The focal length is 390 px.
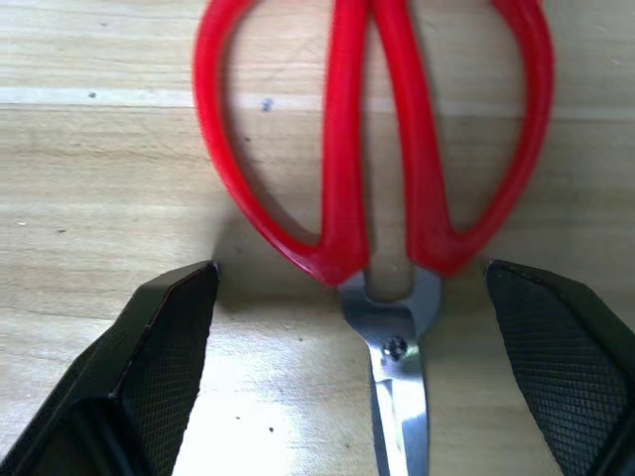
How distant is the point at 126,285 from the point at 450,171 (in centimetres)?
9.1

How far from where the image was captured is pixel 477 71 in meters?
0.102

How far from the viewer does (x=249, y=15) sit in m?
0.103

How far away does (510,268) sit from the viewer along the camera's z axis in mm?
87

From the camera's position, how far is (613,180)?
102mm

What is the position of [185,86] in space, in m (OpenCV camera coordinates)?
(-0.036, -0.041, 0.105)

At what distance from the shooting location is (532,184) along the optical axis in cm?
10.1

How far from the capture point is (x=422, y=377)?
0.098 metres

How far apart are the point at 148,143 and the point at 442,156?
0.078m

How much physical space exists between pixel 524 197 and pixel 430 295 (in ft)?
0.117

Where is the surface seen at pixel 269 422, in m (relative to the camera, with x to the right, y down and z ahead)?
(-0.013, 0.049, 0.104)

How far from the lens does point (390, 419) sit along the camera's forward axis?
0.099 m

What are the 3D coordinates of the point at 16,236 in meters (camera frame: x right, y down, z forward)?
(-0.082, -0.001, 0.105)

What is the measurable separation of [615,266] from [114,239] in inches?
5.26

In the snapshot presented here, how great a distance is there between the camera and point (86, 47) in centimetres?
10.5

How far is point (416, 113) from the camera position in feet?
0.327

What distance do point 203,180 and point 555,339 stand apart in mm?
88

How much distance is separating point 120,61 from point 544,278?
0.117m
